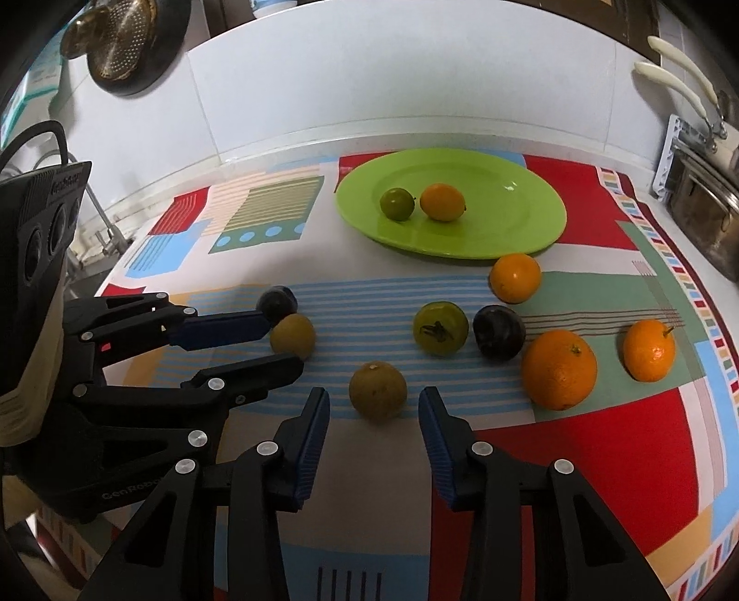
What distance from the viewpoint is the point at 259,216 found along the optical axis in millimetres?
284

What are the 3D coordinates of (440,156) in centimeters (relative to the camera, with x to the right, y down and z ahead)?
(8.1, -19.4, 29.7)

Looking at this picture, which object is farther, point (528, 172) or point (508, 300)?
point (528, 172)

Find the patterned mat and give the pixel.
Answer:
(601, 457)

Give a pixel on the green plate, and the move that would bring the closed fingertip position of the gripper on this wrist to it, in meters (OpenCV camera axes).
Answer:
(522, 222), offset (0.127, -0.119, 0.081)

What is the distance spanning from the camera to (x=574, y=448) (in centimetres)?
10.8

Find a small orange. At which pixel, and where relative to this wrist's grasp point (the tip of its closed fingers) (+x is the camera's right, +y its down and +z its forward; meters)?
[444, 202], offset (0.055, -0.128, 0.078)

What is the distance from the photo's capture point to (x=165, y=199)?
0.37 metres

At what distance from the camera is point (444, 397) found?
0.455ft

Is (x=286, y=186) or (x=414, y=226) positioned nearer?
(x=414, y=226)

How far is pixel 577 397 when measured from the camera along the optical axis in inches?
4.13

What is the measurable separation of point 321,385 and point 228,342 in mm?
58

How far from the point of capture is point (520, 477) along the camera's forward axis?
0.07m

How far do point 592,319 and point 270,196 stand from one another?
353mm

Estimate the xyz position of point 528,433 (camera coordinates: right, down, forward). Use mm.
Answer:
(78, 58, 119)

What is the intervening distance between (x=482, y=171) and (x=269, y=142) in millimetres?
284

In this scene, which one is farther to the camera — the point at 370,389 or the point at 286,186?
the point at 286,186

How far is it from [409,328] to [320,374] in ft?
0.19

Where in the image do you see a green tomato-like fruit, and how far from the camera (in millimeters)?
[440, 328], 139 millimeters

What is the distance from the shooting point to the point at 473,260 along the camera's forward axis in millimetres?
198

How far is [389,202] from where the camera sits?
0.721 ft
